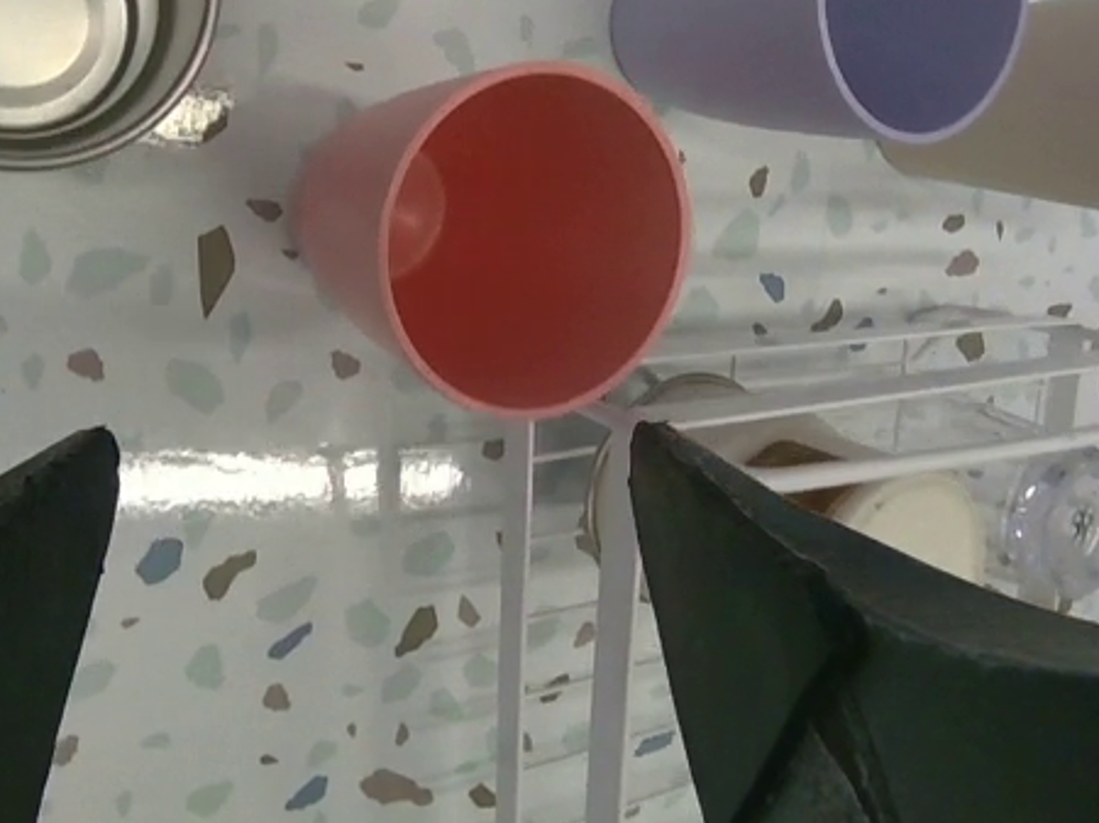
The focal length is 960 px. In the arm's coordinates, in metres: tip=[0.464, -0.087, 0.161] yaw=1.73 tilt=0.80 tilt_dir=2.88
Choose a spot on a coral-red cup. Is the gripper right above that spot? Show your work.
Coral-red cup: pixel (496, 225)
Going straight down, the gripper lands at: (200, 306)
Gap right in the image ≈ 0.081 m
Gap up in the image ≈ 0.024 m
Image right, in the arm's axes = (cos(yaw), sin(yaw)) = (cos(1.73), sin(1.73)) = (-0.159, 0.987)
Image up, in the arm's axes = (-sin(yaw), cos(yaw)) = (-0.987, -0.159)
Move = gap right × image right + gap up × image up = 0.081 × (-0.159, 0.987) + 0.024 × (-0.987, -0.159) = (-0.037, 0.076) m
Goal = tip + move = (0.464, -0.087) + (-0.037, 0.076) = (0.427, -0.011) m
Length of the move = √((-0.037)² + 0.076²) = 0.085 m
Lined up (within 0.02 m)? 0.085 ≥ 0.02, so no
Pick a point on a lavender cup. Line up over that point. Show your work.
Lavender cup: pixel (848, 1)
Going straight down, the gripper lands at: (200, 306)
Gap right in the image ≈ 0.192 m
Gap up in the image ≈ 0.093 m
Image right, in the arm's axes = (cos(yaw), sin(yaw)) = (cos(1.73), sin(1.73)) = (-0.159, 0.987)
Image up, in the arm's axes = (-sin(yaw), cos(yaw)) = (-0.987, -0.159)
Move = gap right × image right + gap up × image up = 0.192 × (-0.159, 0.987) + 0.093 × (-0.987, -0.159) = (-0.122, 0.175) m
Goal = tip + move = (0.464, -0.087) + (-0.122, 0.175) = (0.342, 0.088) m
Length of the move = √((-0.122)² + 0.175²) = 0.213 m
Already lined up (within 0.02 m)? 0.213 ≥ 0.02, so no
